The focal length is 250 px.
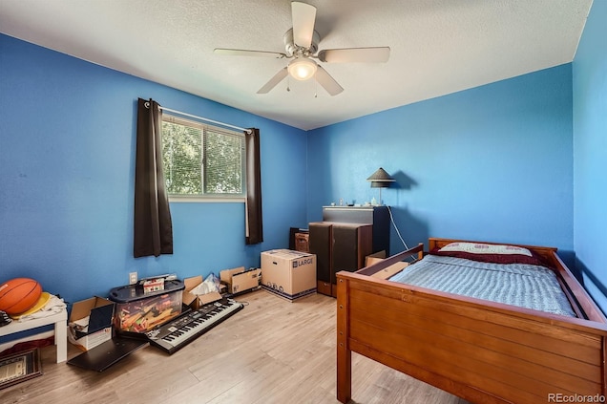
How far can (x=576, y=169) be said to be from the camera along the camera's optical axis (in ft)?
7.32

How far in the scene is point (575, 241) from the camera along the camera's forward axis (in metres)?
2.31

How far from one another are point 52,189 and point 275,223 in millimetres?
2576

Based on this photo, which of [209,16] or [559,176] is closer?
[209,16]

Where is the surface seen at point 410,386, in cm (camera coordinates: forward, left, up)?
(162, -71, -121)

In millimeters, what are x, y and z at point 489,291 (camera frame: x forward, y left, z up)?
(1577, -1188, -574)

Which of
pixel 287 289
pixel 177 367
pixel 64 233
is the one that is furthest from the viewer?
pixel 287 289

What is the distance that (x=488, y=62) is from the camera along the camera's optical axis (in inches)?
92.1

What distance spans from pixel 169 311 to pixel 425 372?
91.8 inches

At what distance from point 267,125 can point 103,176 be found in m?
2.27

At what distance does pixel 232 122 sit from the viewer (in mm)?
3460

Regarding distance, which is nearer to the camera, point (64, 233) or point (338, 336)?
point (338, 336)

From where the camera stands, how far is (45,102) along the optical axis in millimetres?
2115

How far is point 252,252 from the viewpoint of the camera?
12.0 feet

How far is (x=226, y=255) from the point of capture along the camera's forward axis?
132 inches

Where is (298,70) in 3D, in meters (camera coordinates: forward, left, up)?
(1.79, 0.04, 0.96)

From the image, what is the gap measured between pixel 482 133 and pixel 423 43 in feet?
4.68

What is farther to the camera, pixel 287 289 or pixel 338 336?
pixel 287 289

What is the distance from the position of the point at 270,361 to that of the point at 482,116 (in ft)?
10.9

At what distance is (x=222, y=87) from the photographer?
2835 mm

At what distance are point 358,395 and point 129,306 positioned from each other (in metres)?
2.05

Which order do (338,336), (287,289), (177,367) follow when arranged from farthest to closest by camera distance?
(287,289) > (177,367) > (338,336)

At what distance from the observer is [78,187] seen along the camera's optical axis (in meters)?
2.27
